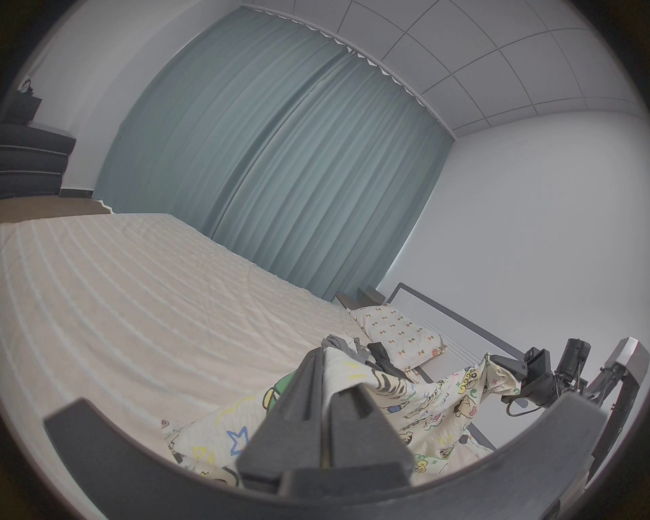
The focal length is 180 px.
Tell me the distance from the camera to the spot at pixel [247, 203]. I need it in cm. Answer in a sentence. Looking through the camera, the spot at pixel [247, 203] is about 136 centimetres away.
From where this photo was taken, how far away is the spot at pixel [378, 130] (cm)? Answer in a sentence. From the viewpoint of this photo, the spot at pixel [378, 130] is 148 centimetres away.
How far does the camera sit from the spot at pixel [279, 231] (cm)? Answer in a sentence. The camera is separated from the spot at pixel [279, 231] by 147 centimetres.
